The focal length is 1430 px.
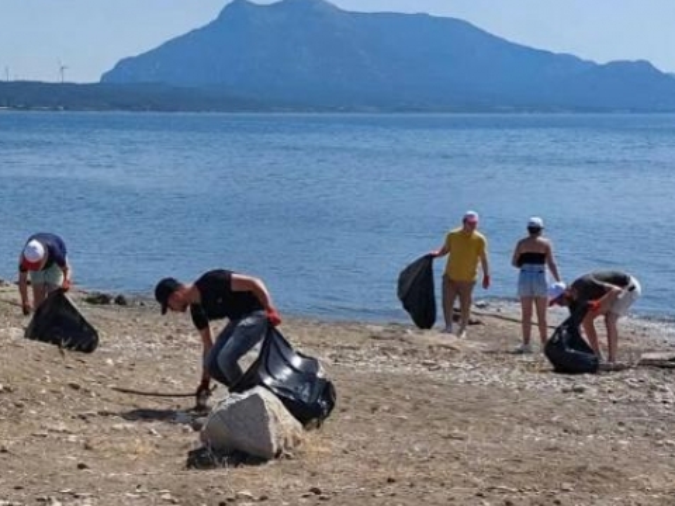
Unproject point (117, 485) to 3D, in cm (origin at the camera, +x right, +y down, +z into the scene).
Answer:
(-141, 149, 909)

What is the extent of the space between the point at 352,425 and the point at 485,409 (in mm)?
1658

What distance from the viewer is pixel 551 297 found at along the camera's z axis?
15.8m

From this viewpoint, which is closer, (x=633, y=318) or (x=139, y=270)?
(x=633, y=318)

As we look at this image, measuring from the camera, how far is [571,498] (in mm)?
8970

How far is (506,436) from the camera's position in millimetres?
11515

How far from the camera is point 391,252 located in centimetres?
3392

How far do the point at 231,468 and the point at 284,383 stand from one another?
1.67 meters

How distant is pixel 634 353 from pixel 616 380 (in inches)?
149

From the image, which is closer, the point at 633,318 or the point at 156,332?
the point at 156,332

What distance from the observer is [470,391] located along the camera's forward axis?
13.7 m

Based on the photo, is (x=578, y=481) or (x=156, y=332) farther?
(x=156, y=332)

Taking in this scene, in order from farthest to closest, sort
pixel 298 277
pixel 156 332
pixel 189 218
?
pixel 189 218 → pixel 298 277 → pixel 156 332

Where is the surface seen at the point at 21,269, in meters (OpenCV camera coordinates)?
(-3.24, 0.17, 14.57)

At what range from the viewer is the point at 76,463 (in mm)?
9801

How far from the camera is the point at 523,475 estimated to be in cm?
960

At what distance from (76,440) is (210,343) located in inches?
60.1

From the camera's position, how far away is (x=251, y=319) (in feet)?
36.4

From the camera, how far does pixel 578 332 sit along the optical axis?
1516 cm

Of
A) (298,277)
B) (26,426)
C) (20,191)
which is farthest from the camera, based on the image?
(20,191)

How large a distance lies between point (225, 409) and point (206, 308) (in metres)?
1.54

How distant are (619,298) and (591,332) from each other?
47 cm

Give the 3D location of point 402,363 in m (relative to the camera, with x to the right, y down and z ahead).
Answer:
(0.70, 1.19, 15.41)
